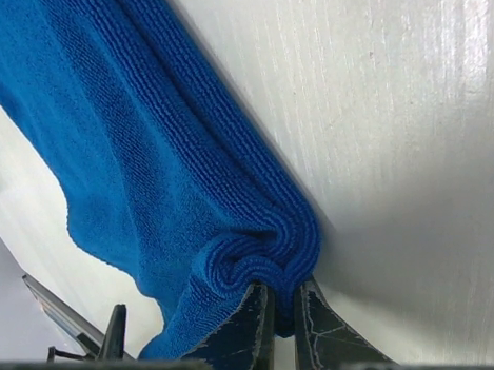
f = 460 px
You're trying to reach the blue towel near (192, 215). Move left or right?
left

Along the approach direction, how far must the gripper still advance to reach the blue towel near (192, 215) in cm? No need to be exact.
2

